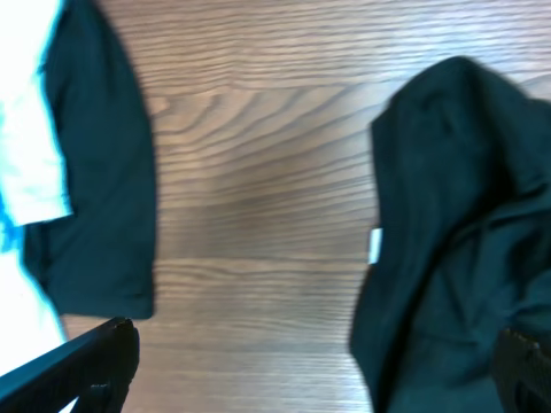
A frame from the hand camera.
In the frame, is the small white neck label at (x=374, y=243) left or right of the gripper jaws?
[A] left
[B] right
[B]

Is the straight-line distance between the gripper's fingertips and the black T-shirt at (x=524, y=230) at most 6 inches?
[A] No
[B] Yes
[A]

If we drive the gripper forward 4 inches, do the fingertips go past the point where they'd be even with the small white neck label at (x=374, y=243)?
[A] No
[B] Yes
[A]

